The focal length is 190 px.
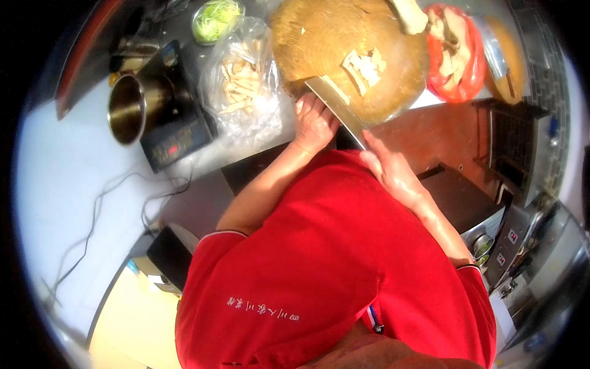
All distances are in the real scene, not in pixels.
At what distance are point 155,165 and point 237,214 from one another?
0.459m

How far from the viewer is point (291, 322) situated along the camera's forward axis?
147 mm

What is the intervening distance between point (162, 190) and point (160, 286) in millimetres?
349

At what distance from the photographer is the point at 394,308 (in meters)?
0.146

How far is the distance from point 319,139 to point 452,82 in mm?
465

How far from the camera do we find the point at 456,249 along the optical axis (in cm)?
27.8

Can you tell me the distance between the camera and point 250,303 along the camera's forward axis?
168mm

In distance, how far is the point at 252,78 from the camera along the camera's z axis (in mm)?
391

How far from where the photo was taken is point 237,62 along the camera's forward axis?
1.226ft

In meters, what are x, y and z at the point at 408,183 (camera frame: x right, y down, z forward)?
(0.177, -0.010, 0.302)

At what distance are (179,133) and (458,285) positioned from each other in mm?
712

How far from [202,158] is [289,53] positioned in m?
0.436

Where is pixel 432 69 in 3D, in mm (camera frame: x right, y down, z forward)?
(357, -341, 375)

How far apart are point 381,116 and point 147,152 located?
742mm

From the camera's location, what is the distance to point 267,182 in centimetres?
38.8

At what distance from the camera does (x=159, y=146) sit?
472 millimetres

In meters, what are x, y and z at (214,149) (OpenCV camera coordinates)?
(-0.299, -0.126, 0.546)

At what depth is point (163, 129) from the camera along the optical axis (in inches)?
17.52
